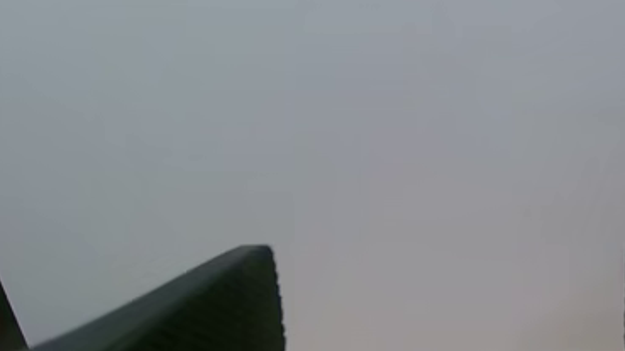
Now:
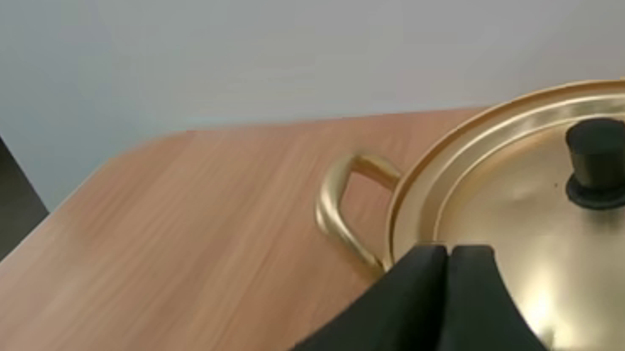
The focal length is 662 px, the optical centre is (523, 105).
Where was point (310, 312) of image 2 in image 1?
out of view
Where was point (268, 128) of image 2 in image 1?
out of view
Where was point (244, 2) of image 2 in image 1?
[298, 257]
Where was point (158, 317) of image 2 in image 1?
out of view
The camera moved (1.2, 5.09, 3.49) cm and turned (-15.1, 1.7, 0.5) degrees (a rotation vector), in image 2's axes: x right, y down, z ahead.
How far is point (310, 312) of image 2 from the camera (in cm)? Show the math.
Match in image 1: out of view, so can't triangulate
Depth by eye ≈ 31.3 cm
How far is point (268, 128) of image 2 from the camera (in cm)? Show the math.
Match in image 1: out of view, so can't triangulate
Depth by eye ≈ 47.3 cm
